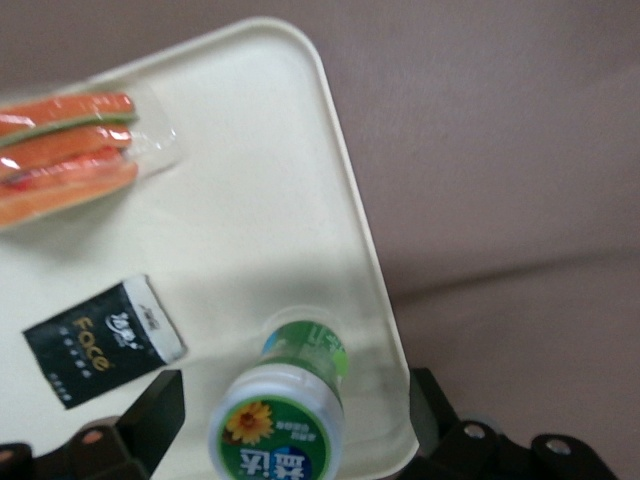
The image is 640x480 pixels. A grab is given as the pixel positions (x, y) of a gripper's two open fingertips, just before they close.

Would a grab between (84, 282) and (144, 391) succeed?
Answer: Yes

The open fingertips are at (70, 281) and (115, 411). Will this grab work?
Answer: Yes

